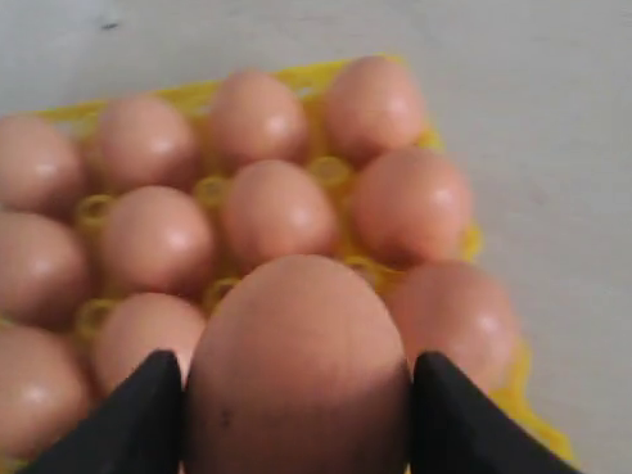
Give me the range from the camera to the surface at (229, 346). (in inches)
~4.2 in
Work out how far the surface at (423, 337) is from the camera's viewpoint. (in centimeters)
~19.7 cm
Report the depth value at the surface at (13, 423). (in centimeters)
~20.0 cm
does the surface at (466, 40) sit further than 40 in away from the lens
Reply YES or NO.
NO
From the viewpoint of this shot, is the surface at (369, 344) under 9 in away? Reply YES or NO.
YES
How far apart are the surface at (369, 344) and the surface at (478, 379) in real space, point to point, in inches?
~4.1 in
